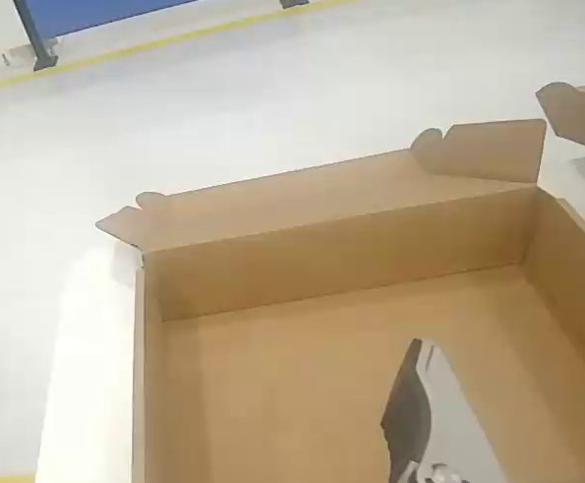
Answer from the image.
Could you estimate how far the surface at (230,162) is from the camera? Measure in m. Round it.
About 1.90 m from the camera.
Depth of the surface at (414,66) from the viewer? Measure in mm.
The camera is 2322 mm from the surface at (414,66).
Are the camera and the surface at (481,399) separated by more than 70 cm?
nope
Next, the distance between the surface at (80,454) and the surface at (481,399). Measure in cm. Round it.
About 29 cm, straight-line.
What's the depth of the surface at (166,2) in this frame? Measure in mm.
It's 2820 mm away.
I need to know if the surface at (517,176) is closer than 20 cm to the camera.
nope
